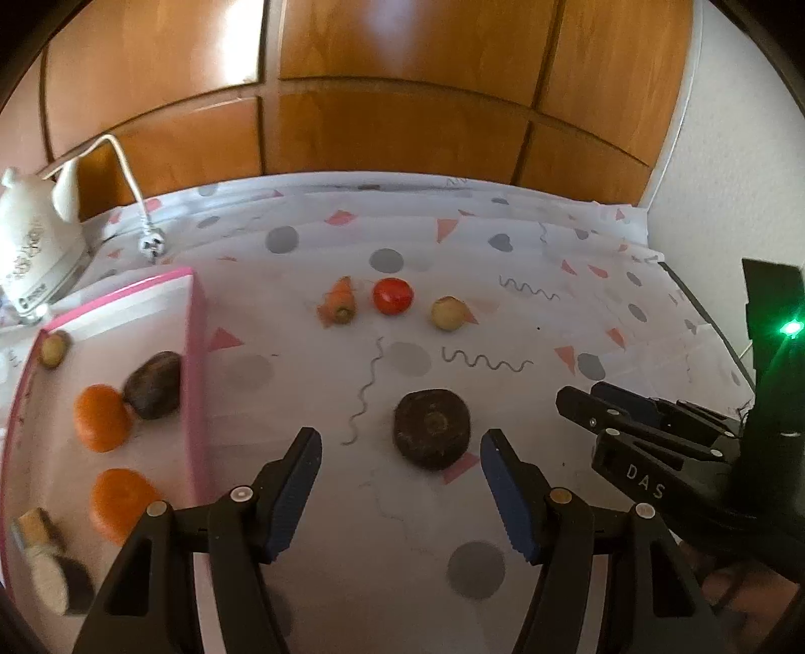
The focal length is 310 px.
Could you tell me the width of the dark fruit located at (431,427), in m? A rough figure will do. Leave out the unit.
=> 0.04
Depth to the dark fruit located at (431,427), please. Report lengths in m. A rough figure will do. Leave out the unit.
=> 0.15
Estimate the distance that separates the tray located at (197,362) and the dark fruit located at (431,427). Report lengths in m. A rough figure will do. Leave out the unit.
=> 0.14
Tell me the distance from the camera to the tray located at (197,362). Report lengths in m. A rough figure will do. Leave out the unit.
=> 0.16
